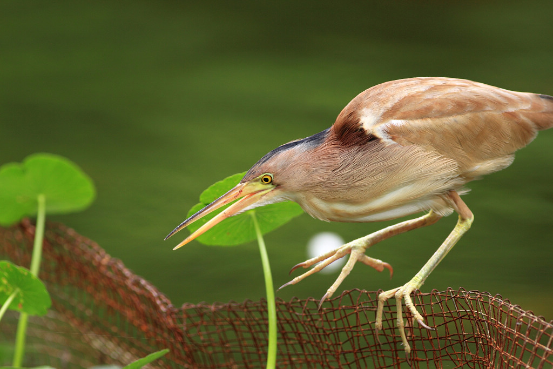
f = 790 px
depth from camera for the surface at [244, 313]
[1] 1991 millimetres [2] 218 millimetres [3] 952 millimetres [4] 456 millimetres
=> 4
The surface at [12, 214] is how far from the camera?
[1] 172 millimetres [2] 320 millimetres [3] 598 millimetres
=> 3
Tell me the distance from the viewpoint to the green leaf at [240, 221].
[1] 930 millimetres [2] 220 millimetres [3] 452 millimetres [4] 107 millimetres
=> 3
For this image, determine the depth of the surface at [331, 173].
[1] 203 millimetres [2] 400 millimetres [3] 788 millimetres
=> 2
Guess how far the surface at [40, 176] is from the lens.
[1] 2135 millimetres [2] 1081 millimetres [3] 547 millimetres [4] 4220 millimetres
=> 3
